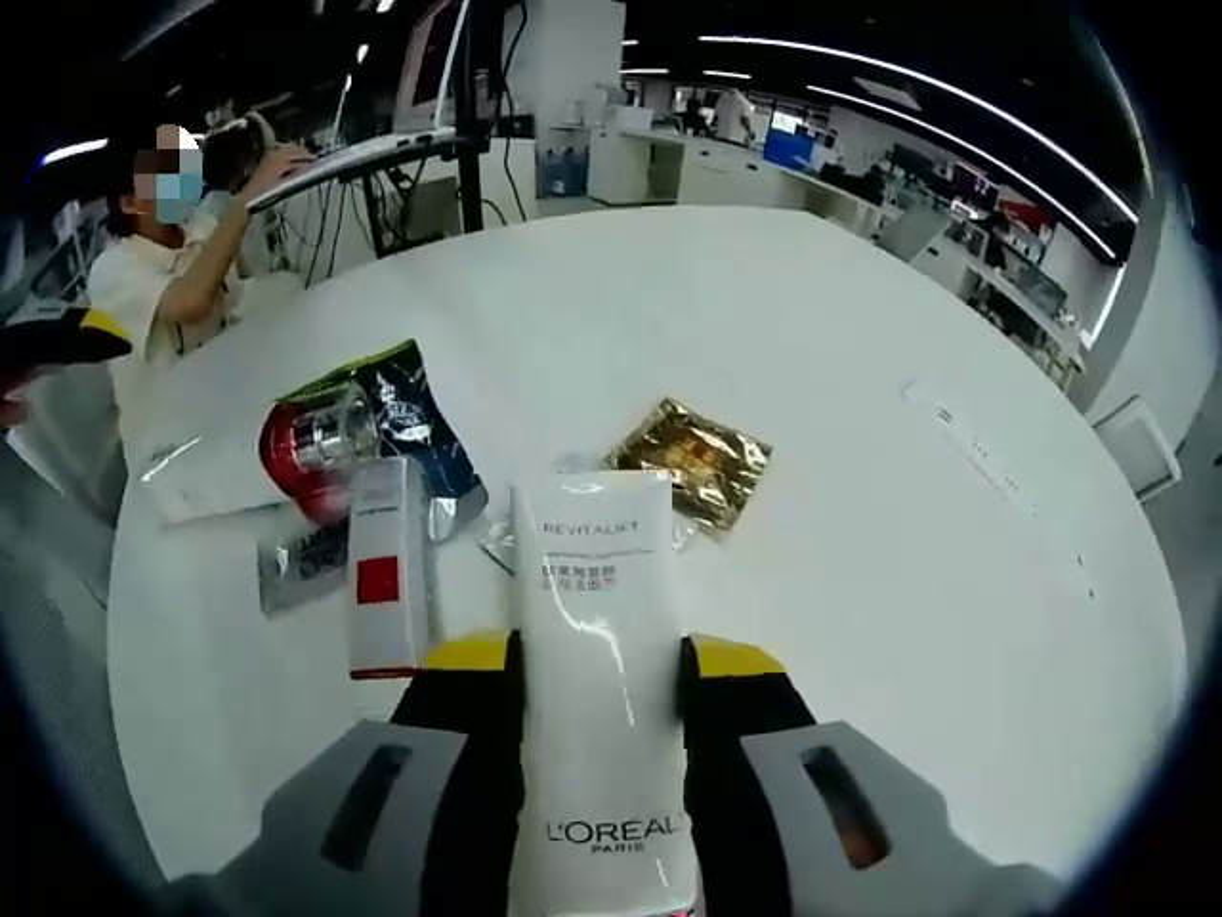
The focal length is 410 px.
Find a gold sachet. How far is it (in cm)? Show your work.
Position in the image: (694, 457)
Opposite edges: (636, 428), (749, 496)
Span in the image = √((749 − 636)² + (496 − 428)²) = 132 px
Actual span ≈ 6.4 cm
Distance from the camera = focal length × actual span ÷ span in the image = 410 × 6.4 ÷ 132 = 19.9 cm
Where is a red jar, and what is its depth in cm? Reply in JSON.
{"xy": [310, 436], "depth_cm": 14.3}
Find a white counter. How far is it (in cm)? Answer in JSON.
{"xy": [917, 629], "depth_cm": 13.2}
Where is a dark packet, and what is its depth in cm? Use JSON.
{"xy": [411, 423], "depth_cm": 19.2}
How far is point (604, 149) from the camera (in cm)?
269.7
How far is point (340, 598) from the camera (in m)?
0.132
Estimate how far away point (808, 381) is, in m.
0.245
